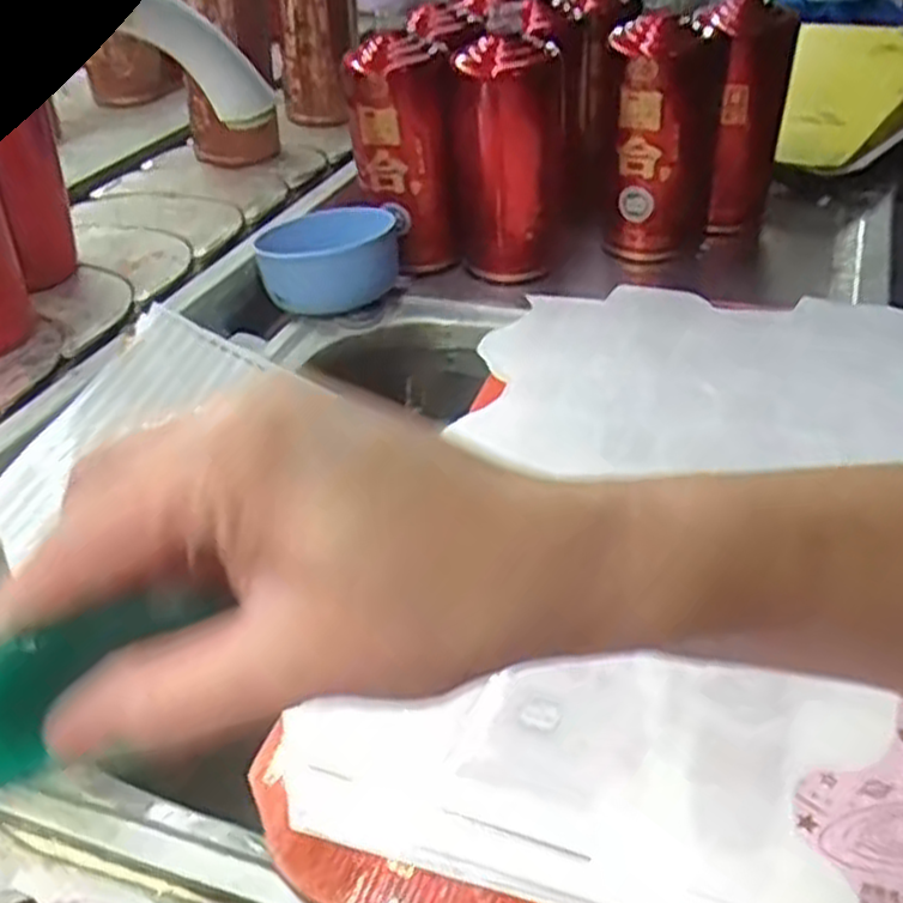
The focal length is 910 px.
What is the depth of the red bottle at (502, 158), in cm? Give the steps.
Opposite edges: (508, 33), (508, 284)
True size ~ 19.4 cm
Apparent size = 284 - 33 = 251 px
Depth = focal length * true size / apparent size = 910 * 19.4 / 251 = 70.3 cm
